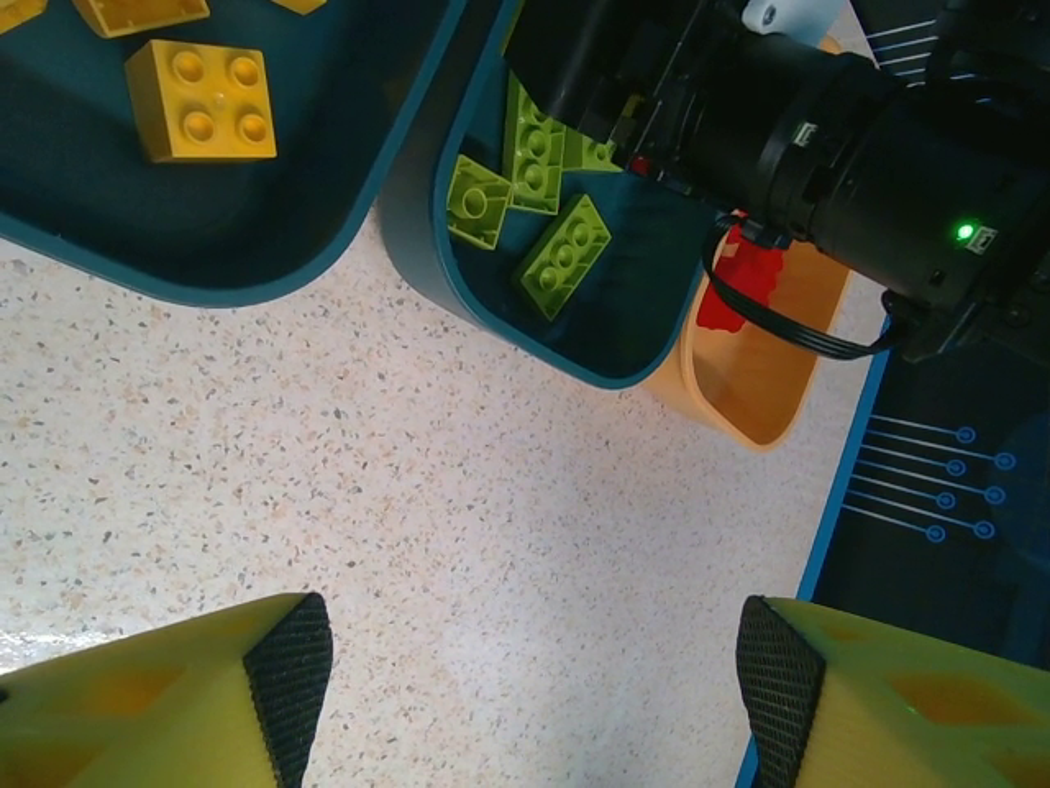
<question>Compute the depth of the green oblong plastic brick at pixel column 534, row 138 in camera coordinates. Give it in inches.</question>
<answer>Roughly 12.2 inches.</answer>
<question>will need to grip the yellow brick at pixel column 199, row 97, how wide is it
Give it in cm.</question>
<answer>roughly 4.4 centimeters</answer>
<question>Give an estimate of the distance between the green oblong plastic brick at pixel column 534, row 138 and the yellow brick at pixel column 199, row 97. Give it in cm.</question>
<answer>About 16.1 centimeters, straight-line.</answer>
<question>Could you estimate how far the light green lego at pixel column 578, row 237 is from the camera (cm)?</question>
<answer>I'd estimate 34.6 centimeters.</answer>
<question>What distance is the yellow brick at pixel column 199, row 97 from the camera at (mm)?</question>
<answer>189 millimeters, roughly.</answer>
